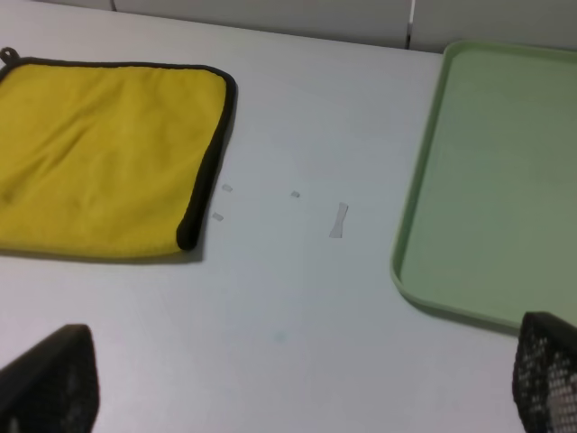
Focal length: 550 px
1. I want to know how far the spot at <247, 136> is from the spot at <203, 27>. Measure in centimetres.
19.9cm
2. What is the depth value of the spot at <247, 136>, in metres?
0.535m
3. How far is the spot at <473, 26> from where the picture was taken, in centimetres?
57.6cm
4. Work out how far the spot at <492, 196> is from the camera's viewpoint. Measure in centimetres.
47.2cm
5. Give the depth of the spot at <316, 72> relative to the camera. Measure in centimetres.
59.3cm
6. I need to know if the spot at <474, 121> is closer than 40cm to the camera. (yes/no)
no
